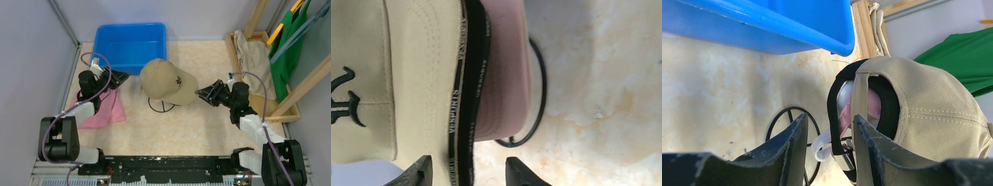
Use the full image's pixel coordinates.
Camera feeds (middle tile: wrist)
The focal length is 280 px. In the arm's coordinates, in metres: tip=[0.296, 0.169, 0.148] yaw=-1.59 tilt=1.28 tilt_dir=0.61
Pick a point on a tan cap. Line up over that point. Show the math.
Tan cap: pixel (334, 55)
Going straight down, the gripper lands at: (470, 159)
Offset right in the image ≈ -0.079 m
Offset up in the image ≈ 0.065 m
Image right, in the arm's axes = (cos(yaw), sin(yaw)) = (cos(-1.59), sin(-1.59)) = (-0.019, -1.000)
Image up, in the arm's axes = (-sin(yaw), cos(yaw)) = (1.000, -0.019)
Move = offset right * image right + offset up * image up = -0.079 * (-0.019, -1.000) + 0.065 * (1.000, -0.019) = (0.067, 0.078) m
Target = tip + move = (0.296, 0.169) + (0.067, 0.078) = (0.363, 0.247) m
Length of the move = sqrt(0.067^2 + 0.078^2) = 0.103 m
Lined up to begin with (within 0.02 m)? 0.103 >= 0.02, so no
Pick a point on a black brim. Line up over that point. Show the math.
Black brim: pixel (475, 92)
Going straight down, the gripper lands at: (470, 159)
Offset right in the image ≈ -0.002 m
Offset up in the image ≈ 0.036 m
Image right, in the arm's axes = (cos(yaw), sin(yaw)) = (cos(-1.59), sin(-1.59)) = (-0.019, -1.000)
Image up, in the arm's axes = (-sin(yaw), cos(yaw)) = (1.000, -0.019)
Move = offset right * image right + offset up * image up = -0.002 * (-0.019, -1.000) + 0.036 * (1.000, -0.019) = (0.036, 0.001) m
Target = tip + move = (0.296, 0.169) + (0.036, 0.001) = (0.332, 0.170) m
Length of the move = sqrt(0.036^2 + 0.001^2) = 0.036 m
Lined up to begin with (within 0.02 m)? 0.036 >= 0.02, so no
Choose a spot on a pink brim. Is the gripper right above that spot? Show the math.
Pink brim: pixel (502, 48)
Going straight down, the gripper lands at: (470, 159)
Offset right in the image ≈ -0.012 m (as if seen from straight overhead; perspective puts the point's pixel right of the landing spot)
Offset up in the image ≈ 0.066 m
Image right, in the arm's axes = (cos(yaw), sin(yaw)) = (cos(-1.59), sin(-1.59)) = (-0.019, -1.000)
Image up, in the arm's axes = (-sin(yaw), cos(yaw)) = (1.000, -0.019)
Move = offset right * image right + offset up * image up = -0.012 * (-0.019, -1.000) + 0.066 * (1.000, -0.019) = (0.066, 0.011) m
Target = tip + move = (0.296, 0.169) + (0.066, 0.011) = (0.362, 0.180) m
Length of the move = sqrt(0.066^2 + 0.011^2) = 0.067 m
Lined up (within 0.02 m)? 0.067 >= 0.02, so no
